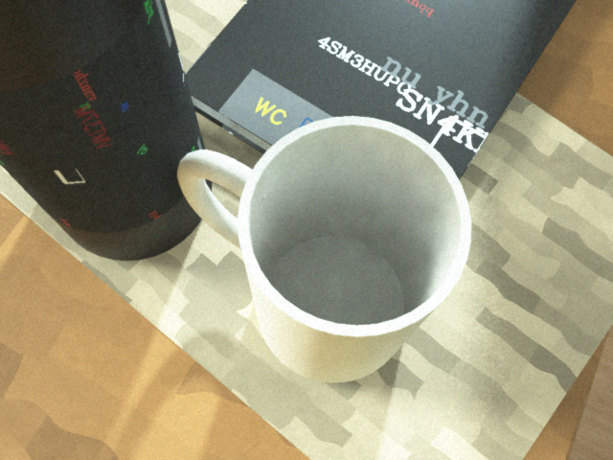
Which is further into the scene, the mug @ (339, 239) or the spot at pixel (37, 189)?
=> mug @ (339, 239)
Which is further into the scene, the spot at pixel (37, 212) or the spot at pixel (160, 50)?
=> spot at pixel (37, 212)
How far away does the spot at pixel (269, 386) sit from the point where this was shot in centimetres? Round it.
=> 30
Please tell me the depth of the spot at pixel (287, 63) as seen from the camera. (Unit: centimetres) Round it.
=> 33
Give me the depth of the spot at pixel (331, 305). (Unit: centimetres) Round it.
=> 30
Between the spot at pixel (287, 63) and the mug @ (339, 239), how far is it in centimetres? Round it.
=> 9
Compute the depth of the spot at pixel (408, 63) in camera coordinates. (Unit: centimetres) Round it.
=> 33
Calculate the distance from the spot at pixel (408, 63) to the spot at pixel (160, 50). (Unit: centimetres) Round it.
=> 16
